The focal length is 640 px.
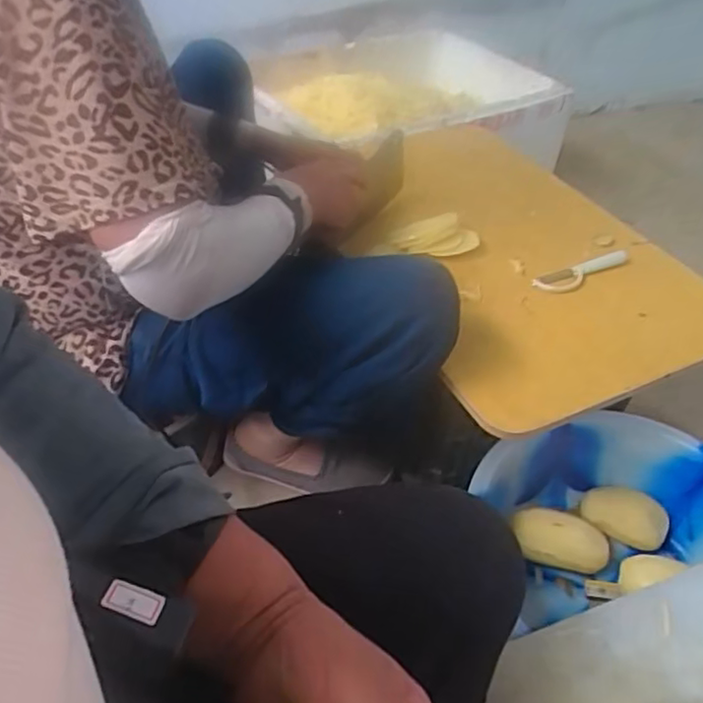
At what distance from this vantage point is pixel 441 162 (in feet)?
3.137

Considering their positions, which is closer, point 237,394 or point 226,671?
point 226,671

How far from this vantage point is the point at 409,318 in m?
0.592

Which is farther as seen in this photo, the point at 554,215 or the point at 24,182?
the point at 554,215

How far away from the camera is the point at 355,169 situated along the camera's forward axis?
2.480ft

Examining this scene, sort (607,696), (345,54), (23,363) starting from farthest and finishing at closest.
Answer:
(345,54)
(607,696)
(23,363)

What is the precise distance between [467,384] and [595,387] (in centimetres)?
13.2

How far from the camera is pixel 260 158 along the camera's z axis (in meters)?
0.793

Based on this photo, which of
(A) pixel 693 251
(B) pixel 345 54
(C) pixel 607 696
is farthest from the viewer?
(A) pixel 693 251

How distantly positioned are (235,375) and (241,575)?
34.8cm

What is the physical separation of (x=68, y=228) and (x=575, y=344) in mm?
521

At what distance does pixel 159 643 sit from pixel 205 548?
0.050m

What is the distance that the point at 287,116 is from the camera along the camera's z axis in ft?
3.809

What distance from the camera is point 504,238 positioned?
0.873 m

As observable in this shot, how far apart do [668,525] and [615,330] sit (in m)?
0.305

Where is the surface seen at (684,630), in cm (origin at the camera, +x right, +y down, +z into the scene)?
(25.3, 21.2, 48.2)

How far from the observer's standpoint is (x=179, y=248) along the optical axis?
46.7 cm

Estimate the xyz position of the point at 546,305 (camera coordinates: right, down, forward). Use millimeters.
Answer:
(234, -55, 762)

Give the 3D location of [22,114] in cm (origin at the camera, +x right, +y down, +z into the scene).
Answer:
(-22.9, -16.5, 44.2)

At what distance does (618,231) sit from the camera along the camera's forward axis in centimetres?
87.5

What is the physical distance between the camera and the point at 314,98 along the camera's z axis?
120.7cm

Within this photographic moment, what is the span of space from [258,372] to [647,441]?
0.531 metres
